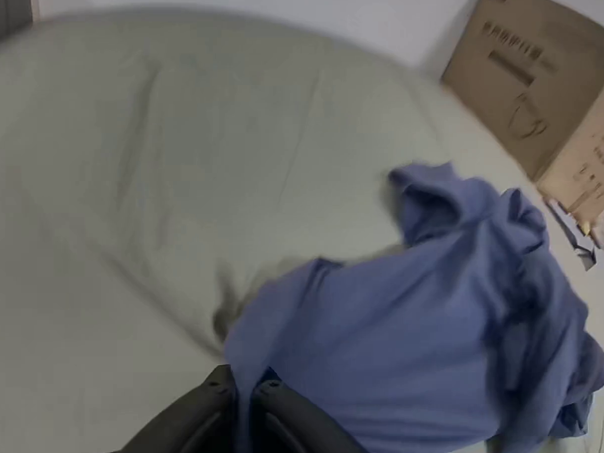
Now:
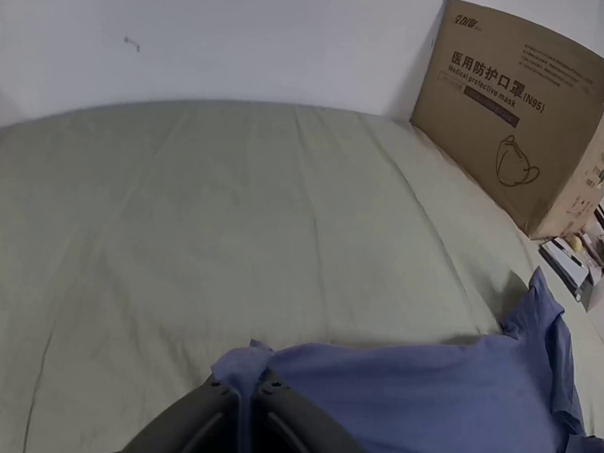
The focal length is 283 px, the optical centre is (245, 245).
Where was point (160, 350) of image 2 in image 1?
[171, 84]
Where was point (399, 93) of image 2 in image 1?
[432, 51]
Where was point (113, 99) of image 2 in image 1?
[174, 3]
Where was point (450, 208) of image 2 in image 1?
[452, 120]
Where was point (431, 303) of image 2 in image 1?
[411, 137]
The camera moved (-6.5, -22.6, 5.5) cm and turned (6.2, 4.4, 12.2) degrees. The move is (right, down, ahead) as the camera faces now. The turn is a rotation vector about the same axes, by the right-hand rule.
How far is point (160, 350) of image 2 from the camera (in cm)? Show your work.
Same point in image 1: (171, 84)
Lens distortion: too large to triangulate
Estimated depth ≈ 24.0 cm
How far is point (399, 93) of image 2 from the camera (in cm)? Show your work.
Same point in image 1: (432, 51)
Lens distortion: too large to triangulate
Estimated depth ≈ 78.9 cm
